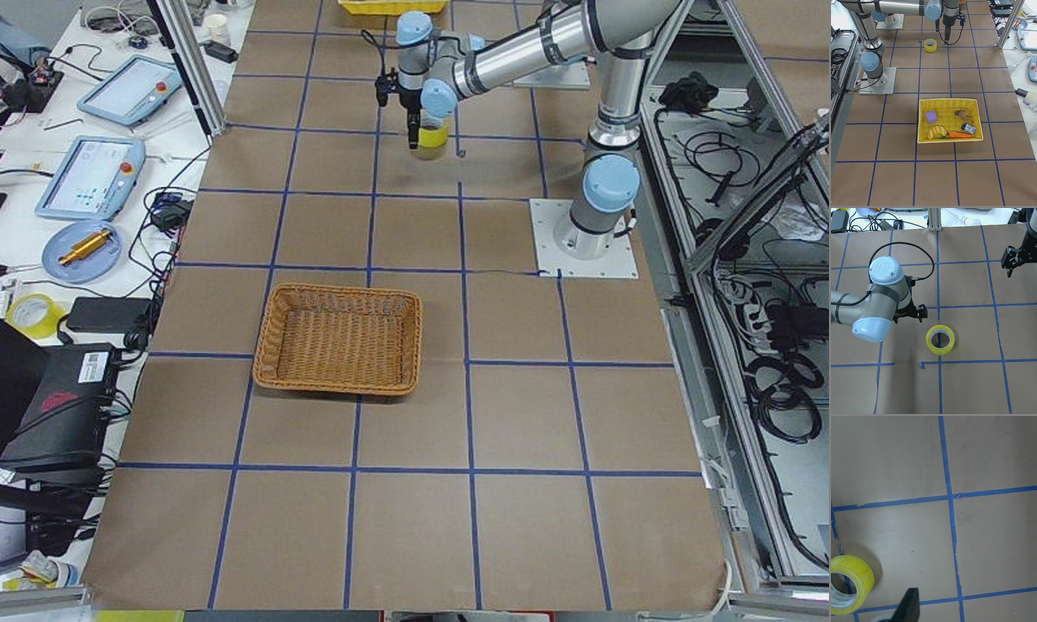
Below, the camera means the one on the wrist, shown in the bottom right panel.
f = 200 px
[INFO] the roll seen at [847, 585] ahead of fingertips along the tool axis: 10.7 inches
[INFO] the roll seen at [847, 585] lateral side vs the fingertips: Left
